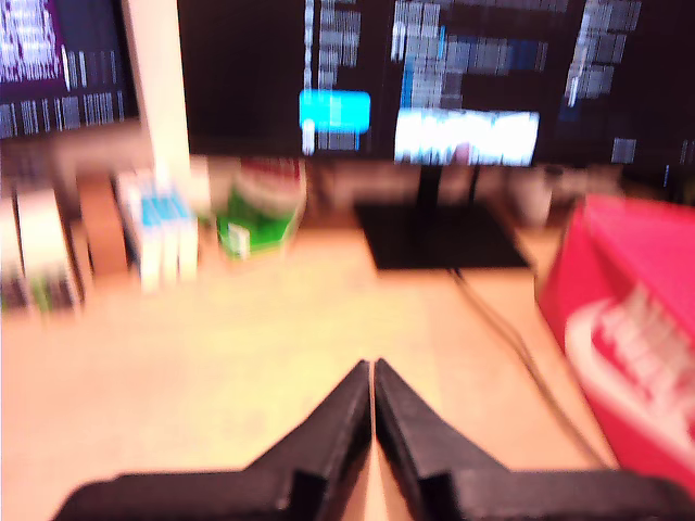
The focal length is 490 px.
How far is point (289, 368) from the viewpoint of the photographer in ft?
1.338

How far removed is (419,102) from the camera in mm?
464

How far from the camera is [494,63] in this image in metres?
0.457

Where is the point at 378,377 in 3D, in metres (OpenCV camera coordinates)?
(0.004, 0.026, 0.118)

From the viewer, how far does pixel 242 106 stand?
1.472 feet

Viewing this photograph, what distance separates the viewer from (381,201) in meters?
0.672

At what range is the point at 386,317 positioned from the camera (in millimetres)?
476

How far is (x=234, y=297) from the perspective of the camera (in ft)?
1.576

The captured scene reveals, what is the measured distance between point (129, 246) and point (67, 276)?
9.8 cm

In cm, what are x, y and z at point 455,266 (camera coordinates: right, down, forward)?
(10.7, -0.5, 55.0)

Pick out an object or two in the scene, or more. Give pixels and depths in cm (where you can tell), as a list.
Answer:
- shoebox [630, 348]: 36.2 cm
- dark cable [522, 357]

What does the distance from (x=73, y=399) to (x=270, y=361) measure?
0.478ft

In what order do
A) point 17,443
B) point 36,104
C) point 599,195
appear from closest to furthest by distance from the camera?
point 17,443, point 36,104, point 599,195

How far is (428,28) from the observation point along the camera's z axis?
1.422 feet

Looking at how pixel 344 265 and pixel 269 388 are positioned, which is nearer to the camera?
pixel 269 388

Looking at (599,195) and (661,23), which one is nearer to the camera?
(661,23)

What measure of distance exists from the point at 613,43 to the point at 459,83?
0.495 feet

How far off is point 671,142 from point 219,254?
0.503m
